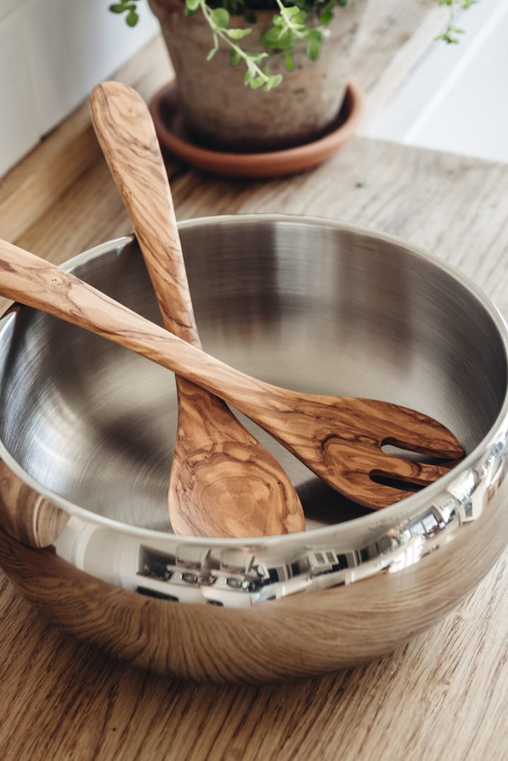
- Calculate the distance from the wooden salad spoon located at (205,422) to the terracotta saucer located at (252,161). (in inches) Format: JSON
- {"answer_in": 11.8}
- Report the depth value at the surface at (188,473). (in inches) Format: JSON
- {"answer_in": 25.8}
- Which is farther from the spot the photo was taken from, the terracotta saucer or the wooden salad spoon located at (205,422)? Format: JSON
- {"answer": "terracotta saucer"}
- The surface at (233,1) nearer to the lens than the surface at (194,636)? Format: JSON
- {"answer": false}
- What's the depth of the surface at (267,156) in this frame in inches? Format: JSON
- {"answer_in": 36.4}
